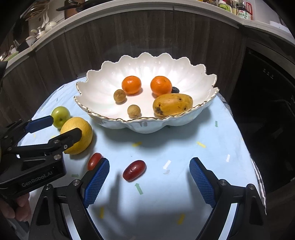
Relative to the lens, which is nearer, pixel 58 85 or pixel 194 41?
pixel 194 41

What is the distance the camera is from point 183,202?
112 mm

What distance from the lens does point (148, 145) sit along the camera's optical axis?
171 millimetres

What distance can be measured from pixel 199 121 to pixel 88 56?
0.648m

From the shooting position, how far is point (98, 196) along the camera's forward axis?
120 mm

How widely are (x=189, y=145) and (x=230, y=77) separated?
25.34 inches

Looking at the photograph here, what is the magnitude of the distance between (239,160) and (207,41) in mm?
560

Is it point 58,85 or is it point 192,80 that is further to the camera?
point 58,85

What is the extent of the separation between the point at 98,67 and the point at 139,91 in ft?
1.525

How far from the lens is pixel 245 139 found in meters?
0.455

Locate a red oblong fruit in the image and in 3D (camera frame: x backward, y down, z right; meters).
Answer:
[134,170], at (-0.133, 0.053, -0.018)

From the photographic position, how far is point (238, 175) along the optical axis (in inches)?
4.65

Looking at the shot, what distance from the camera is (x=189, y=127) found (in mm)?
186

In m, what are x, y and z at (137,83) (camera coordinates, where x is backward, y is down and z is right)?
(-0.234, -0.095, -0.025)

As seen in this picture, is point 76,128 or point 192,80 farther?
point 192,80

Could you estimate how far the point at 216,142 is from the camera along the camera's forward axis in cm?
16.1

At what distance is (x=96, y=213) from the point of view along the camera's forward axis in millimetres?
103

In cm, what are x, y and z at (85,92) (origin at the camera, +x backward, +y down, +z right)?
(-20.0, -7.2, -12.9)
